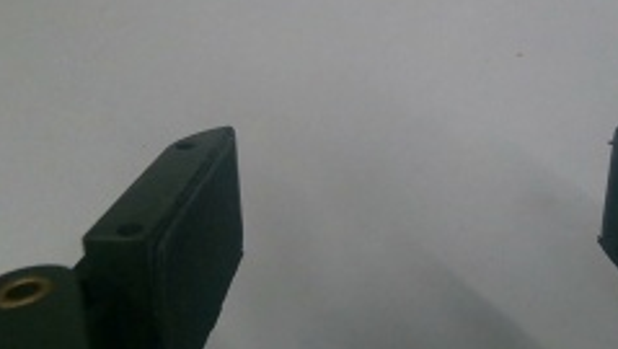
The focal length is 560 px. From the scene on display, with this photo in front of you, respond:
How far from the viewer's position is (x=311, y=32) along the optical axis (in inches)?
6.77

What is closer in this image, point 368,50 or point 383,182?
point 383,182

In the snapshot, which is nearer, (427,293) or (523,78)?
(427,293)

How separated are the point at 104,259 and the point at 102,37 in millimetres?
126

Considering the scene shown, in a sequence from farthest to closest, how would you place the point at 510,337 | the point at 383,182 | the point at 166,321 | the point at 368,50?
the point at 368,50
the point at 383,182
the point at 510,337
the point at 166,321

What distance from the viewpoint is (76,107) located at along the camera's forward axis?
6.39 inches

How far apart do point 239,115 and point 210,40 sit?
31 mm

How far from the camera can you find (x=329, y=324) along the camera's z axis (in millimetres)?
128

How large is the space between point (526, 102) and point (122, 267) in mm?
124

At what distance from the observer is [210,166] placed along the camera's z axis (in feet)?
0.282

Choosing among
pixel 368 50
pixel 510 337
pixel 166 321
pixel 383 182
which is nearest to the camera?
pixel 166 321

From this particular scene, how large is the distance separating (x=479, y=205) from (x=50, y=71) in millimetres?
127

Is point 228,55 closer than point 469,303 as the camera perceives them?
No

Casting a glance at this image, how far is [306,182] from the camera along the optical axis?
0.479 feet

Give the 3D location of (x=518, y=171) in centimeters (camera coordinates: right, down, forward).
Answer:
(5.5, -0.1, 14.4)

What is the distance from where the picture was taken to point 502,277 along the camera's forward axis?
0.130 metres

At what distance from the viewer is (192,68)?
0.549 ft

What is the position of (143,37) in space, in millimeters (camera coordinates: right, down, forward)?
(-50, -42, 175)

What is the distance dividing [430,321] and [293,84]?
7.6 centimetres

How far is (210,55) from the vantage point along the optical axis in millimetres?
170

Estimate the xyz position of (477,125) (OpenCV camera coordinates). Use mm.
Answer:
(47, -14, 151)

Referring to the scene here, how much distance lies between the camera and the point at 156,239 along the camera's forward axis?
2.71 inches

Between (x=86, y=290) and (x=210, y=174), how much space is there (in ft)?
0.076
